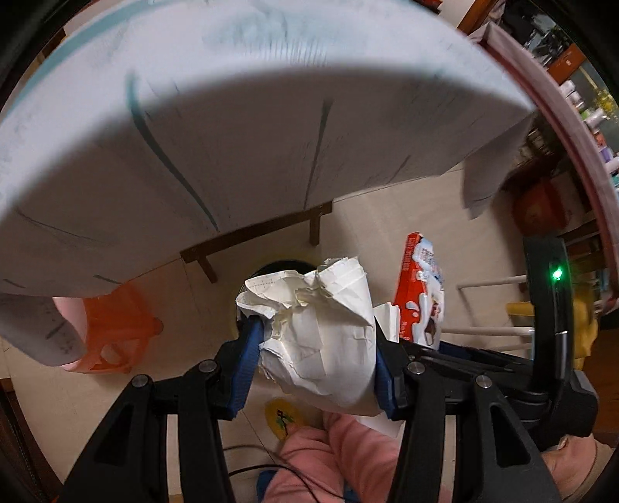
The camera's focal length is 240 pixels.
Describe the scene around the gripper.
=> The camera looks down at a pale tiled floor, with a white cloth marked with bluish-green lines draped across the top of the view. An orange plastic container sits on the left, and a red and white package is on the right of the gripper. Someone in pink trousers is at the bottom, and shelves with assorted items are at the upper right.
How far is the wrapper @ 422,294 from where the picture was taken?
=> Approx. 16.5 centimeters
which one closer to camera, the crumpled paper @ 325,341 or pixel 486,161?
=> The crumpled paper @ 325,341
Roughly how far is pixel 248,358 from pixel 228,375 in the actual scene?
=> Approx. 1.4 centimeters
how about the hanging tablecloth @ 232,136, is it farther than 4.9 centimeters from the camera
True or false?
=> True
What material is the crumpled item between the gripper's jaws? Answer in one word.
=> Paper
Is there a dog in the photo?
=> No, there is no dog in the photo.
